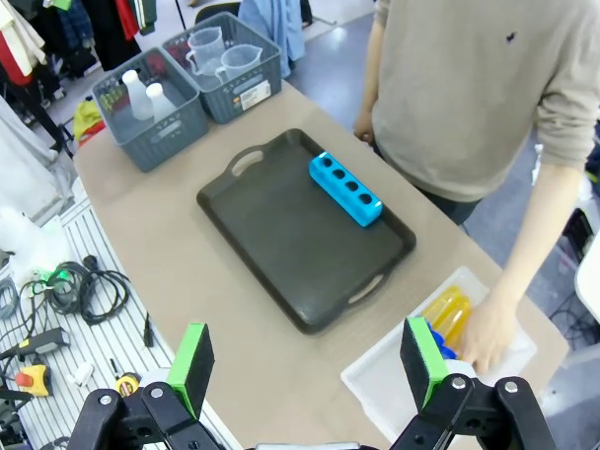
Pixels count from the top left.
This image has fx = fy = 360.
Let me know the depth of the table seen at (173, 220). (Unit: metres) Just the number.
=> 0.755
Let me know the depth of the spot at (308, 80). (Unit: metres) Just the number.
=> 2.178
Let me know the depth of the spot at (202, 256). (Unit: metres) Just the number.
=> 0.714
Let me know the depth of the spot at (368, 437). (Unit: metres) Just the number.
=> 0.535
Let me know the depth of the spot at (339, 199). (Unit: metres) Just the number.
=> 0.717
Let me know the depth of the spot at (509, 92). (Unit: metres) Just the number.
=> 0.481
